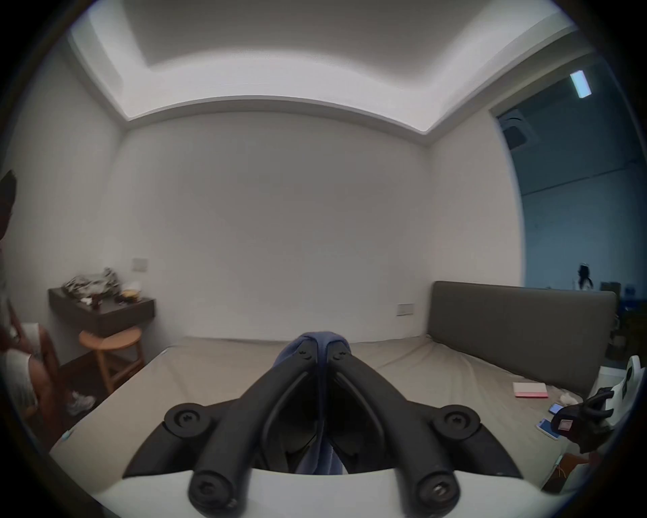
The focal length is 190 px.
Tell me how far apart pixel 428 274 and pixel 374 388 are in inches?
68.53

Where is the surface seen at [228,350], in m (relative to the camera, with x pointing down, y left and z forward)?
(0.586, 0.618, 1.056)

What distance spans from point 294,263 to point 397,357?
0.96m

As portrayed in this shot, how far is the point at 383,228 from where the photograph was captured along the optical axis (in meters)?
1.46

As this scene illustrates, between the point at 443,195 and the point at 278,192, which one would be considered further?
the point at 443,195

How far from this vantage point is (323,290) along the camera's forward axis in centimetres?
135.3

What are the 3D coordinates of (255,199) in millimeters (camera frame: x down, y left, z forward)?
(-435, 490, 1268)

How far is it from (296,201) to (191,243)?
0.82m

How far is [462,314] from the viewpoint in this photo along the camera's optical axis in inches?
44.61

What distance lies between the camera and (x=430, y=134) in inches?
54.75

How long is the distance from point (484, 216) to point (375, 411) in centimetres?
155.8

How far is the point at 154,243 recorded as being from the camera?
3.576 feet

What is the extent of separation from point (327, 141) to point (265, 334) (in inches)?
62.03

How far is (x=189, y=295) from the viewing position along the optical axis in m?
1.15

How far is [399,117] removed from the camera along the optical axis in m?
1.50

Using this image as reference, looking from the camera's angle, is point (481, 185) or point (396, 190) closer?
point (481, 185)

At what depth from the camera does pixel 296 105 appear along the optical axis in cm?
123.1

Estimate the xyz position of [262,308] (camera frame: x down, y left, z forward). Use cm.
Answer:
(33.5, 42.8, 126.0)

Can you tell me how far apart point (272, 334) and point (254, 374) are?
432mm

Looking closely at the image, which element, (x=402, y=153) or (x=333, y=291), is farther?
(x=402, y=153)

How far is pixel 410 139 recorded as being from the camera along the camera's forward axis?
5.048 feet
